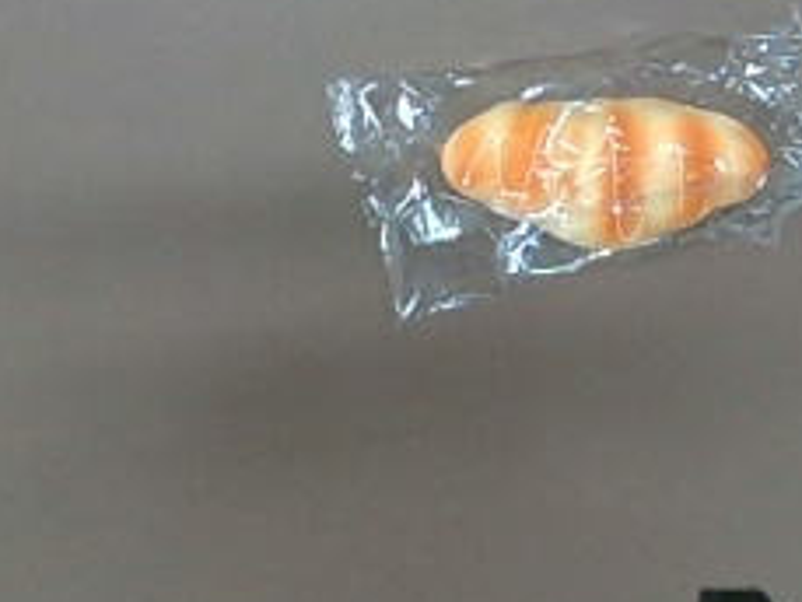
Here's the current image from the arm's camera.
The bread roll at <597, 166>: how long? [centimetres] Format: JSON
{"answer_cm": 13}
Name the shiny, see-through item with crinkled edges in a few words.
Clear plastic wrapper
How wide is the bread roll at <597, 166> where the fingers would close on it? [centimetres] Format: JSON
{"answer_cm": 6}
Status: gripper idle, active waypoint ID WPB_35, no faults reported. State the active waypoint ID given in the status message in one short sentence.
The active waypoint ID is WPB_35.
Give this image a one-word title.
Bread
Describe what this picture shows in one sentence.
A bread roll with orange-brown stripes, in a clear plastic wrapper, lies on a plain grey-brown surface.
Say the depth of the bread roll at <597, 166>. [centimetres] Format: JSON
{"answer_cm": 54}
